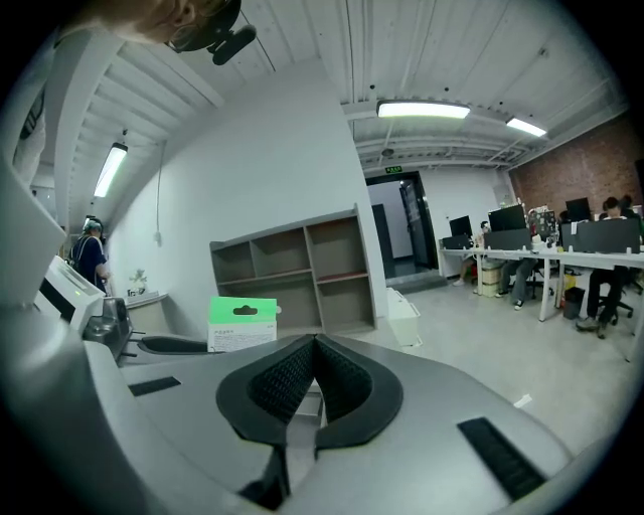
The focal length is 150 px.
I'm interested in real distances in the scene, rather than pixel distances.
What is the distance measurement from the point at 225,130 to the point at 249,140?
1.042ft

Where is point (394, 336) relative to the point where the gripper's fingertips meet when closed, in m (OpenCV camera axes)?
(0.332, 0.288, 0.464)

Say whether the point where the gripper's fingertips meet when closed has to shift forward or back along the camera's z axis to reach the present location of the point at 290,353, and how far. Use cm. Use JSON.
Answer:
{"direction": "back", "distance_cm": 2.5}

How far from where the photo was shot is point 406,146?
2018 millimetres

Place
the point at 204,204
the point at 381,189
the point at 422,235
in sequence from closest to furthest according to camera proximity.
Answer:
the point at 204,204 → the point at 422,235 → the point at 381,189

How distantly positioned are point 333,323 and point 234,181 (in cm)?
109.4

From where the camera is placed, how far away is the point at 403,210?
12.223 feet

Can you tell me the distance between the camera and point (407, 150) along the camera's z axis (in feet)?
8.05

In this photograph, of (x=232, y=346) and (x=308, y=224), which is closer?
(x=232, y=346)

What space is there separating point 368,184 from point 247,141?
3021mm

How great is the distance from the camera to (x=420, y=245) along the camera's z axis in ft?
11.28

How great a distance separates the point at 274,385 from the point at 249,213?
3.169 feet

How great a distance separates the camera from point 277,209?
841mm

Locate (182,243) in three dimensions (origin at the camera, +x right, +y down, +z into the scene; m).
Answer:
(-1.123, -0.110, 1.000)

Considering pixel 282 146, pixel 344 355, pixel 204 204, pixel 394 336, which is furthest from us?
pixel 204 204

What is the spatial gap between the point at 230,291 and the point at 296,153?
96.2 centimetres

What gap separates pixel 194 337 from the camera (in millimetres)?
1020

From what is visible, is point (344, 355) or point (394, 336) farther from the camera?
point (394, 336)

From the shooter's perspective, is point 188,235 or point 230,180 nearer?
point 230,180

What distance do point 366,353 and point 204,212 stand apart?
127.8 cm

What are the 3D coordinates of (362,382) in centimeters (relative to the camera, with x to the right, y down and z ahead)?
(2.1, 6.2, 6.0)

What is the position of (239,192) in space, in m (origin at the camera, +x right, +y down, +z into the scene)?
(-0.512, -0.418, 0.875)

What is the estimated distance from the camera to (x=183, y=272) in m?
1.01

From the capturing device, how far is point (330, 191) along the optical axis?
31.09 inches

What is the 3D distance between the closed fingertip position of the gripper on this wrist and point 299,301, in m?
0.79

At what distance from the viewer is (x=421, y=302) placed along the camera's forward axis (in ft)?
7.65

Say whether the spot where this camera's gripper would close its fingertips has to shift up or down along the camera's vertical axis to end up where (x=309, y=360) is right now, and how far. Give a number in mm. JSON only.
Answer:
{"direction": "down", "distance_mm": 21}
